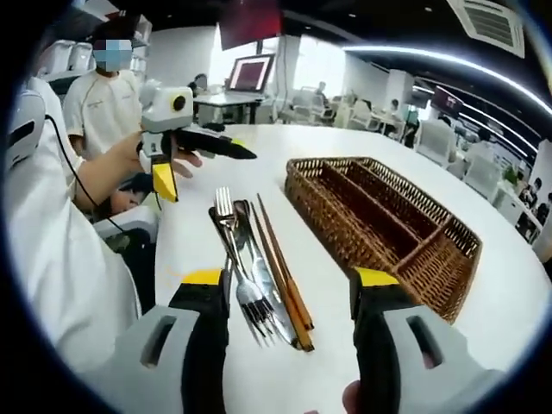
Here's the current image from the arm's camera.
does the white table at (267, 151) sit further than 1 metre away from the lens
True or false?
false

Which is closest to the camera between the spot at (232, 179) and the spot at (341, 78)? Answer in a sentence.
I'd say the spot at (232, 179).

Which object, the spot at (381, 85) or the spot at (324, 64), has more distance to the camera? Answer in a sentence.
The spot at (381, 85), it's more distant.

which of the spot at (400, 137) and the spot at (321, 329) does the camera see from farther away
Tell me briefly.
Probably the spot at (400, 137).

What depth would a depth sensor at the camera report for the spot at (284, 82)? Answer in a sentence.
It's 3.66 metres away.

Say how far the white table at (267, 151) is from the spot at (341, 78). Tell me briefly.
Best guess: 4.89 metres.

